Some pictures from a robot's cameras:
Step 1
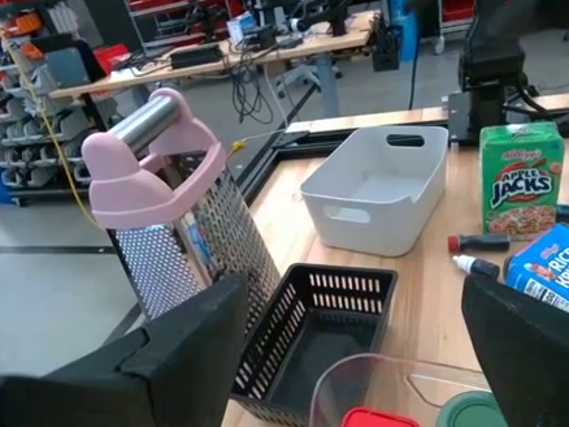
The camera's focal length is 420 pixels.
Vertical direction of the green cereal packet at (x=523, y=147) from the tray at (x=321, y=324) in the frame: up
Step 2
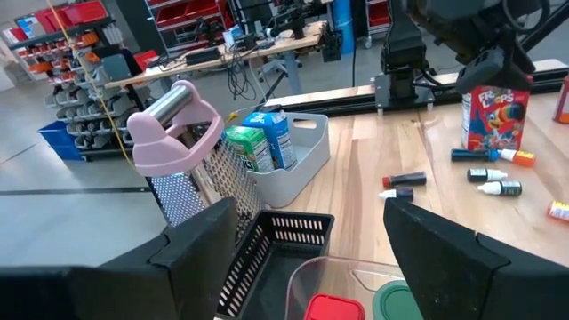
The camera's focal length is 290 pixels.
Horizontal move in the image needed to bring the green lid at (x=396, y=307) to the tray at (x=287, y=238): left.
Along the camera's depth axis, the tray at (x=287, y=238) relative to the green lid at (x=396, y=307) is farther.
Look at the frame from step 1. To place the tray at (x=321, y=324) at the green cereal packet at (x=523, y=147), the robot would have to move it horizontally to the right in the image.
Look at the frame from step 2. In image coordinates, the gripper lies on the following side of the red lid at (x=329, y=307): left.
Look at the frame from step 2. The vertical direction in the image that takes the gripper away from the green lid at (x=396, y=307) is up.
